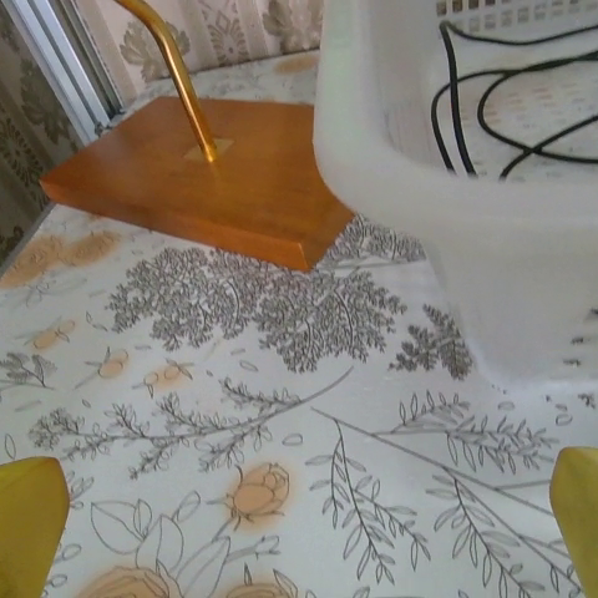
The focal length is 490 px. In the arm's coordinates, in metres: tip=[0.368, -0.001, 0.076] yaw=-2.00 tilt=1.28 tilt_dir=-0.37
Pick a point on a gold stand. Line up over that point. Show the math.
Gold stand: at (248, 193)
Where the gripper would land: (351, 579)
Error right in the picture: about -0.036 m
Error up in the picture: about 0.176 m
Picture right, in the arm's axes = (cos(yaw), sin(yaw)) = (cos(-2.00), sin(-2.00)) = (-0.416, -0.909)
Picture up, in the arm's axes = (-sin(yaw), cos(yaw)) = (0.909, -0.416)
Move = error right * picture right + error up * picture up = -0.036 * (-0.416, -0.909) + 0.176 * (0.909, -0.416) = (0.175, -0.040) m
Target = tip + move = (0.368, -0.001) + (0.175, -0.040) = (0.543, -0.041) m
Length of the move = sqrt(0.175^2 + (-0.040)^2) = 0.180 m
Already lined up (within 0.02 m)? 0.180 >= 0.02, so no
